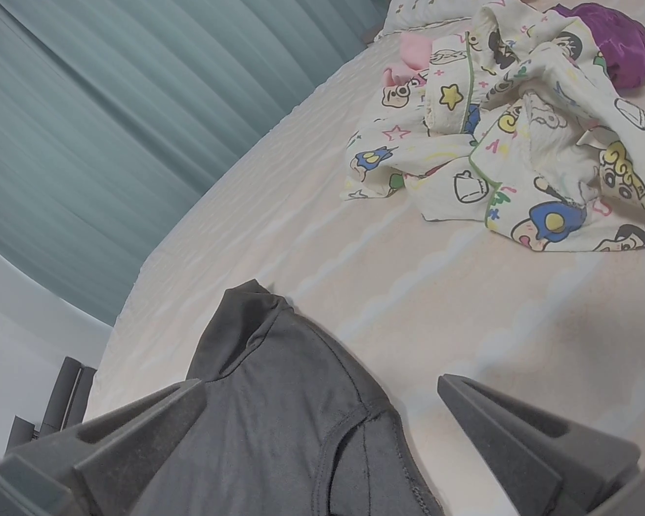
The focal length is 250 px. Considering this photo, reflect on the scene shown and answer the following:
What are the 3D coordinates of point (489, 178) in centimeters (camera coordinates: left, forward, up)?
(-11.6, 15.3, 5.5)

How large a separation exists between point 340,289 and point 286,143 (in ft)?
1.88

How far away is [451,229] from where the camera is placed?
0.627 ft

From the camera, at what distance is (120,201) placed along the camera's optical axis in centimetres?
133.3

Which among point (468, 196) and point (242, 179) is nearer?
point (468, 196)

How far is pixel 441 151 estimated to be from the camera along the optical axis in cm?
18.6

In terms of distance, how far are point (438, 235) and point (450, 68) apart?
14.9 centimetres

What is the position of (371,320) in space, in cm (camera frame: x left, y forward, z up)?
(-3.8, 19.2, -4.9)

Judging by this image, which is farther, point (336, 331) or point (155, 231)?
point (155, 231)

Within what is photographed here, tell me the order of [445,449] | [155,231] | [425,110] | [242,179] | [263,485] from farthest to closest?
1. [155,231]
2. [242,179]
3. [425,110]
4. [263,485]
5. [445,449]

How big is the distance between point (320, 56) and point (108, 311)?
102.74 inches

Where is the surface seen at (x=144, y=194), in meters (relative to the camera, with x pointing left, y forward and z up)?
(1.109, 1.346, 0.394)

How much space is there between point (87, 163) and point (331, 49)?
157.8 centimetres

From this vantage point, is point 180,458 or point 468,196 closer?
point 468,196

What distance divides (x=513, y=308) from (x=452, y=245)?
6.7 cm

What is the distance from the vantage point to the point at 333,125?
508 mm

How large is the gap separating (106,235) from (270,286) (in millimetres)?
1872

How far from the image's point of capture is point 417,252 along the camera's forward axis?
0.20 metres

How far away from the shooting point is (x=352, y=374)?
16.7 cm

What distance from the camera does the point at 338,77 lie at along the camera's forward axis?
0.82m

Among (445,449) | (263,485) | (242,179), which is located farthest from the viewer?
(242,179)

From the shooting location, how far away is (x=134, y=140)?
3.729ft

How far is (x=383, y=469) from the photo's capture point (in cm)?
12.0
